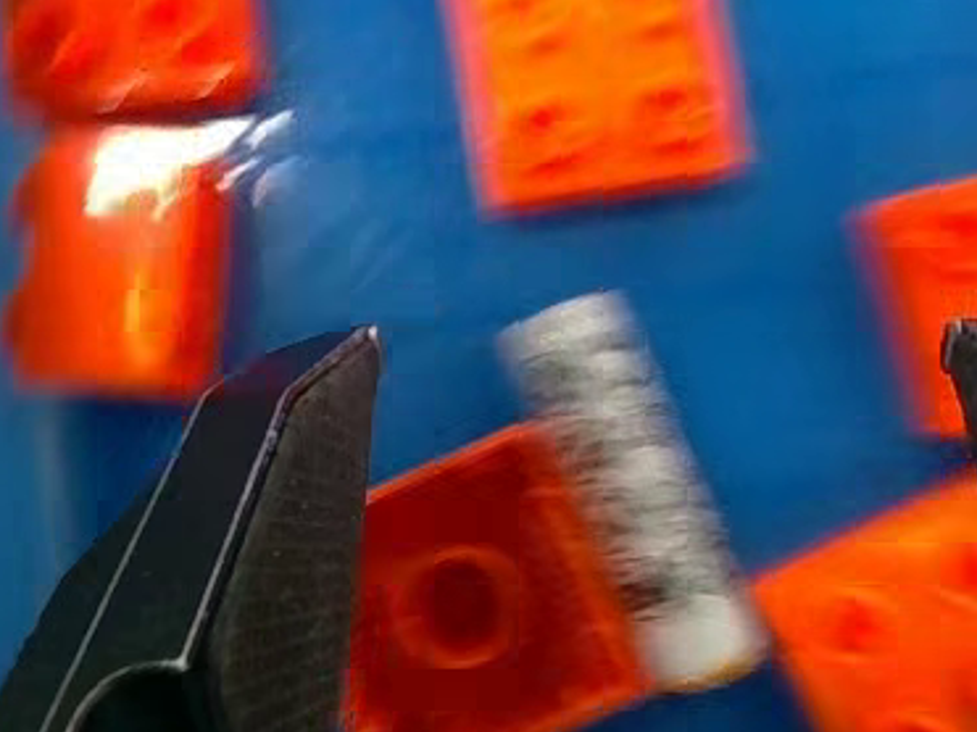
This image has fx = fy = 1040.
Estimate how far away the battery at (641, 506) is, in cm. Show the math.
True size ~ 4.6 cm
Edges: (554, 304), (718, 683)
Size in pixels = sqrt((718 - 554)**2 + (683 - 304)**2) = 413 px
Depth = focal length * true size / size in pixels = 1040 * 4.6 / 413 = 11.6 cm
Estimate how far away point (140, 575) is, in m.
0.064
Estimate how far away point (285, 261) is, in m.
0.131
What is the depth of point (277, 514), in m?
0.071
